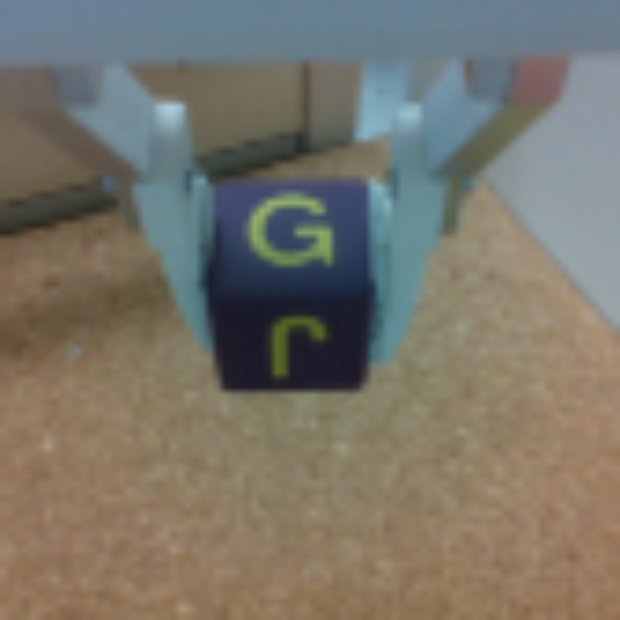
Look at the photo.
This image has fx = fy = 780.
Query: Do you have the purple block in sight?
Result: Yes
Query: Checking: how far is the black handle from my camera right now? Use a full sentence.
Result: There isn't a black handle in this view.
